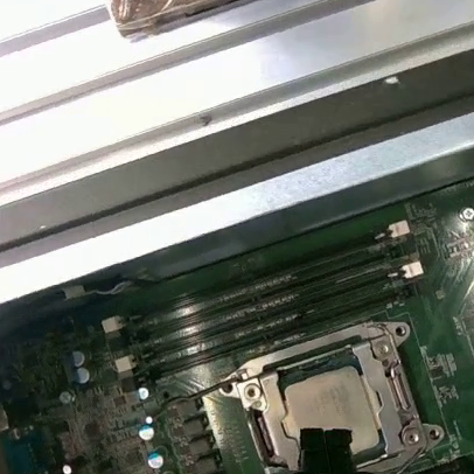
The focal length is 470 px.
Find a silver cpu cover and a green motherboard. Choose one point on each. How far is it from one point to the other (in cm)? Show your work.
Silver cpu cover: pixel (340, 380), depth ~ 23.0 cm
Green motherboard: pixel (127, 418), depth ~ 24.0 cm
Gap in the image plane ~ 11.2 cm
Depth gap = 24.0 - 23.0 = 1.0 cm
Total distance = sqrt(gap in the image plane**2 + depth gap**2) = sqrt(11.2**2 + 1.0**2) = 11.2 cm
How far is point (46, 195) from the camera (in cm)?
9.1
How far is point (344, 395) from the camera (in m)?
0.23
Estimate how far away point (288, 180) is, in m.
0.09
